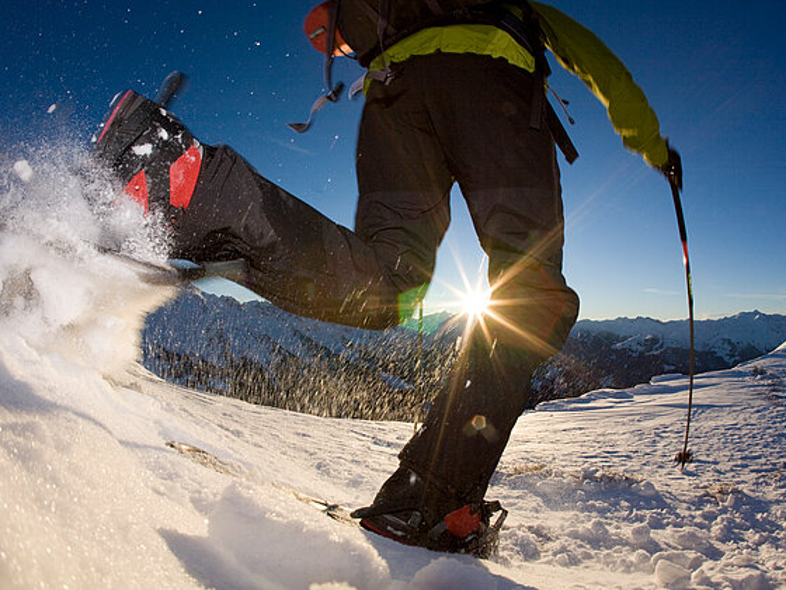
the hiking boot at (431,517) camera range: 42.6 inches
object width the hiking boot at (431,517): 5.0 inches
